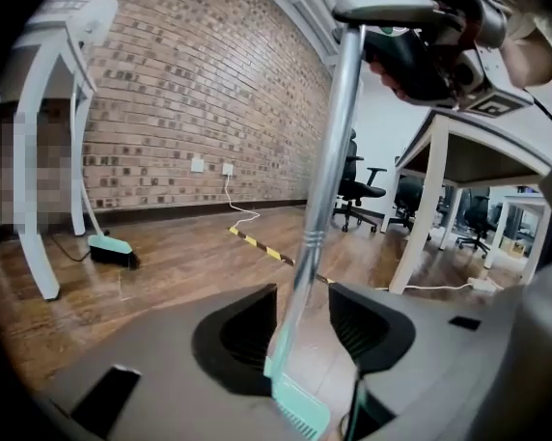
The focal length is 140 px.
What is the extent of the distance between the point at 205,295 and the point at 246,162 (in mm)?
1120

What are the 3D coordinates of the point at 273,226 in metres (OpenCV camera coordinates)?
(-0.019, 0.044, 1.110)

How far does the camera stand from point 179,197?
92.1 cm

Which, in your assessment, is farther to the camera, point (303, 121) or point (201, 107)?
point (303, 121)

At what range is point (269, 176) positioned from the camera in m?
1.511

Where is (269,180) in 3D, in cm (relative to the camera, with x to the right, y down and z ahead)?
(-7.1, -42.6, 153.2)

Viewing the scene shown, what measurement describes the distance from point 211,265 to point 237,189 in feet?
2.779

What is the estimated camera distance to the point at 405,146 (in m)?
1.574

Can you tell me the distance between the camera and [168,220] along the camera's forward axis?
2.932ft

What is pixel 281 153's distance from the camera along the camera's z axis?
153.0 cm

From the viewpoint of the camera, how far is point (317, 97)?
1.631 metres

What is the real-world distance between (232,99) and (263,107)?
0.344 meters

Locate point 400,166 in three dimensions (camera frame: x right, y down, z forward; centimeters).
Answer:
(120.2, -52.4, 106.0)

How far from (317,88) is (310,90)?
0.245 metres

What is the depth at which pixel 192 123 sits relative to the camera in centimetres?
80.2

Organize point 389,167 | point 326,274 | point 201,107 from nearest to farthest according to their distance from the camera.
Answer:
1. point 326,274
2. point 201,107
3. point 389,167

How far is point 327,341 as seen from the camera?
0.308 metres

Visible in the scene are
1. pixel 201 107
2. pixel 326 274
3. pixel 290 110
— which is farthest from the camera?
pixel 290 110

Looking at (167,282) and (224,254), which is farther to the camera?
(224,254)

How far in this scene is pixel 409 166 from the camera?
97.8 centimetres

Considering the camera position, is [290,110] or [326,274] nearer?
[326,274]

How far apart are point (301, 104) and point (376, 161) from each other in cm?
146.8

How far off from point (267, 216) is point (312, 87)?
1.837 m
